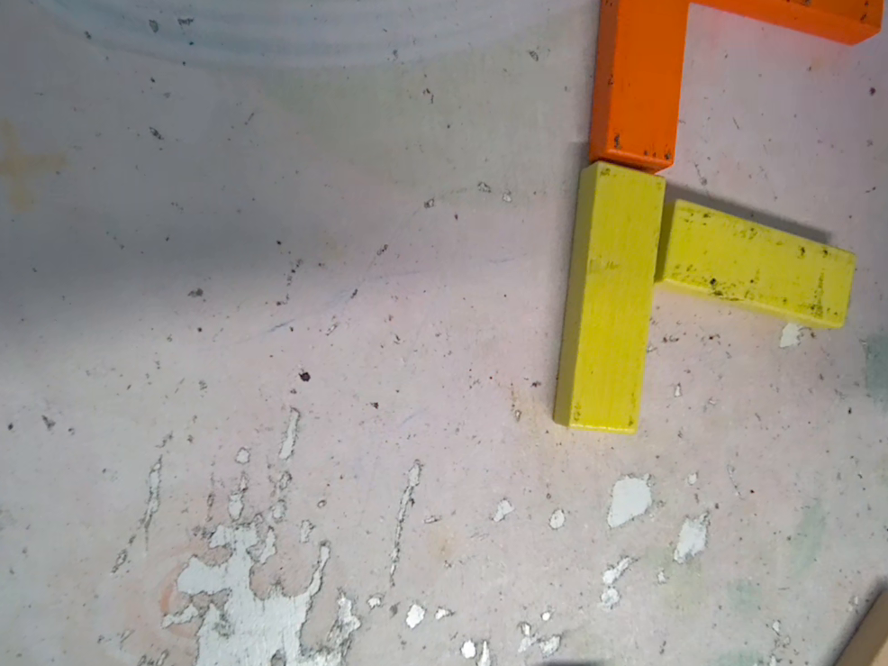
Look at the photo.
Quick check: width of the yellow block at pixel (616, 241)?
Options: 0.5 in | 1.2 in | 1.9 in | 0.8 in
1.2 in
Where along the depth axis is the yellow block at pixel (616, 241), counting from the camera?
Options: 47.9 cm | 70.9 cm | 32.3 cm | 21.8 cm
21.8 cm
